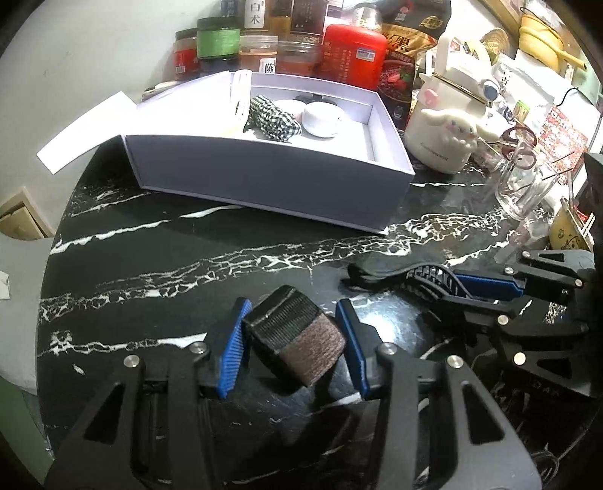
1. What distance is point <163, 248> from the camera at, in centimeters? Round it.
15 cm
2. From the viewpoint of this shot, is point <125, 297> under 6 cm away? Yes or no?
no
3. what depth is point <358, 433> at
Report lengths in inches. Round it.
3 in
